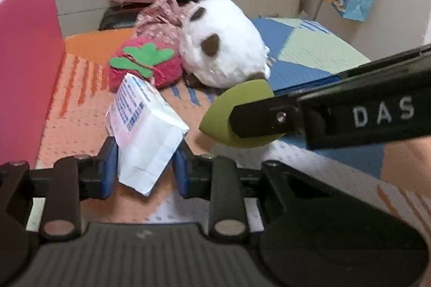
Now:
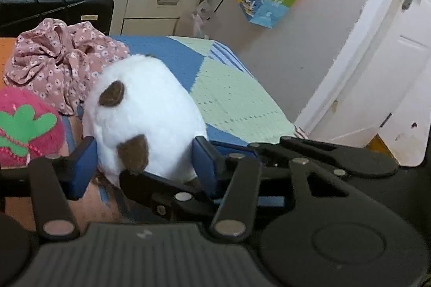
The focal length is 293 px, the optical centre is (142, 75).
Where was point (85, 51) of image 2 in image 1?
hidden
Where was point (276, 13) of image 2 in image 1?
[365, 4]
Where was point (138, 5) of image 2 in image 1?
hidden
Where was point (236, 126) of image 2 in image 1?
[325, 66]
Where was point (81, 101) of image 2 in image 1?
hidden
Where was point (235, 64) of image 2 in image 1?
[323, 31]
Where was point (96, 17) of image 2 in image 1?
hidden
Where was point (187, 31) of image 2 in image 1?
hidden
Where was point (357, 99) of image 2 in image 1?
out of view
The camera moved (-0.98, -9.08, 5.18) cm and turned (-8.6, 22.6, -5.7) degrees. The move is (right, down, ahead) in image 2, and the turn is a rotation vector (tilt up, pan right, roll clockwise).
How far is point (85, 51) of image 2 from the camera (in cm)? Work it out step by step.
In image 1: hidden, so can't triangulate
Estimated depth ≈ 25.0 cm
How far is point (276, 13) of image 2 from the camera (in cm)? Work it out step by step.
In image 1: (365, 4)
Lens distortion: too large to triangulate
Estimated depth ≈ 80.1 cm
